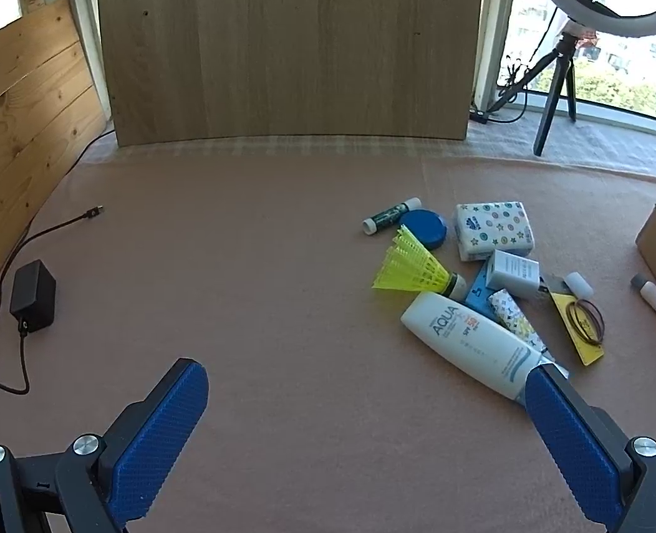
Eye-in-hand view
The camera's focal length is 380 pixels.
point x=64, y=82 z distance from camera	47.2 cm
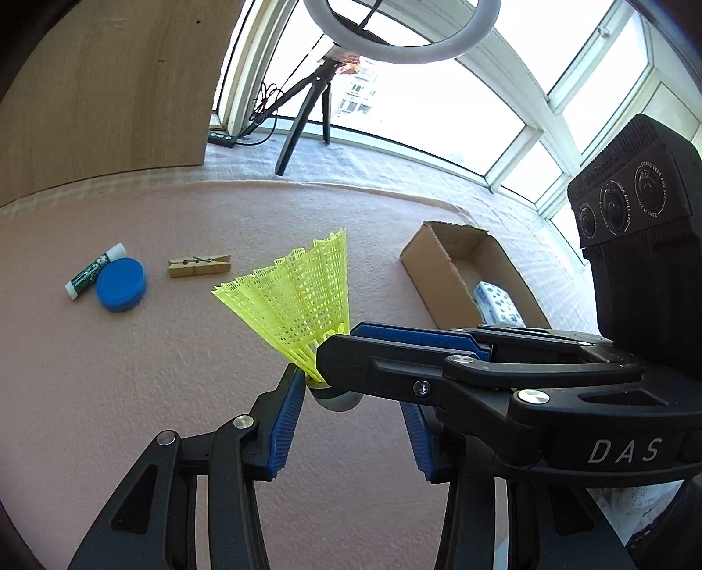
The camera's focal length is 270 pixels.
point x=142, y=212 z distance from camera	21.9 cm
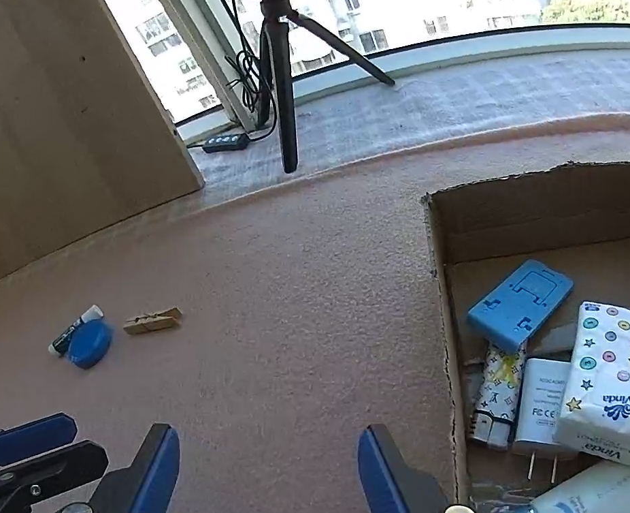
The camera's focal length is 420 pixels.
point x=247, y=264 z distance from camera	35.8 cm
